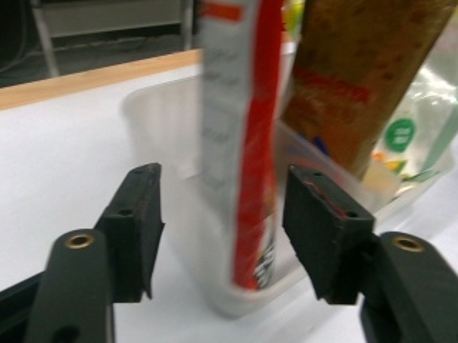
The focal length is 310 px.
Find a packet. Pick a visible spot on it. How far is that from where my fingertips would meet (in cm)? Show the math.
Where the fingertips would meet: pixel (221, 189), depth ≈ 11.2 cm
Packet: pixel (368, 39), depth ≈ 17.7 cm
Ahead = object depth − fingertip depth = 17.7 − 11.2 = 6.5 cm
Right of the fingertips ≈ 9.1 cm
Down from the fingertips ≈ -8.3 cm
Straight-line distance = √(ahead² + right² + down²) = √(6.5² + 9.1² + (-8.3)²) = 13.9 cm
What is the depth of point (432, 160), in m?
0.239
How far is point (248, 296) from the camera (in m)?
0.157
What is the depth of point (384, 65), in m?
0.174
